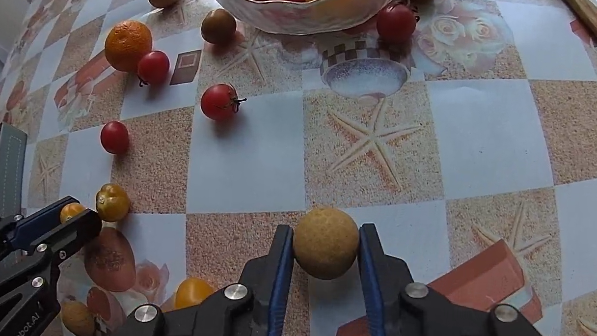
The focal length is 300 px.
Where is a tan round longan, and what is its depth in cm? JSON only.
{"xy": [327, 249], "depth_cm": 10.5}
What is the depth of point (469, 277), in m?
0.12
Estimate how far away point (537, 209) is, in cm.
12.4
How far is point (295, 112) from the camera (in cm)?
15.6
